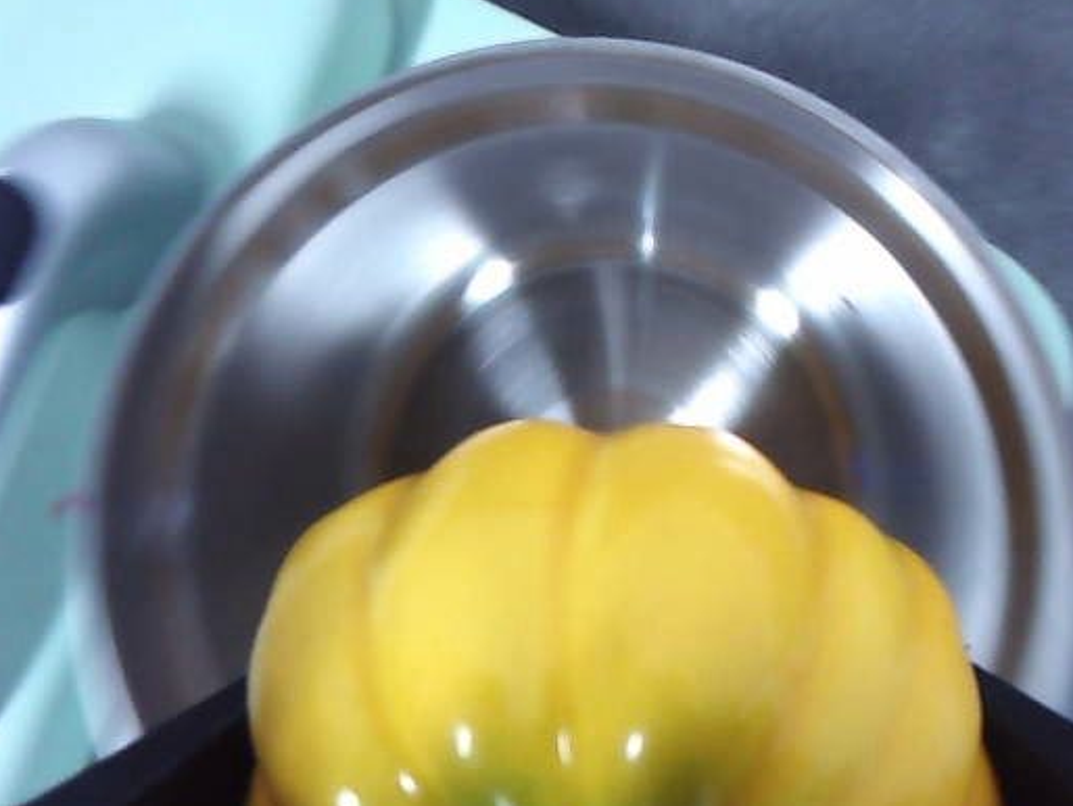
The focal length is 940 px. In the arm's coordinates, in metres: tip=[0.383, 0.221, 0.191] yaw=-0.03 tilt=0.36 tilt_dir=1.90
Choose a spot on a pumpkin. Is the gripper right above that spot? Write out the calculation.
Pumpkin: pixel (614, 698)
Going straight down, the gripper lands at: (619, 690)
Error right in the picture: about 0.006 m
Error up in the picture: about 0.012 m
Picture right, in the arm's axes = (cos(yaw), sin(yaw)) = (cos(-0.03), sin(-0.03)) = (1.000, -0.030)
Picture up, in the arm's axes = (-sin(yaw), cos(yaw)) = (0.030, 1.000)
Move = error right * picture right + error up * picture up = 0.006 * (1.000, -0.030) + 0.012 * (0.030, 1.000) = (0.006, 0.012) m
New position = tip + move = (0.383, 0.221) + (0.006, 0.012) = (0.389, 0.233) m
Distance to move = sqrt(0.006^2 + 0.012^2) = 0.013 m
Lined up (within 0.02 m)? 0.013 < 0.02, so yes
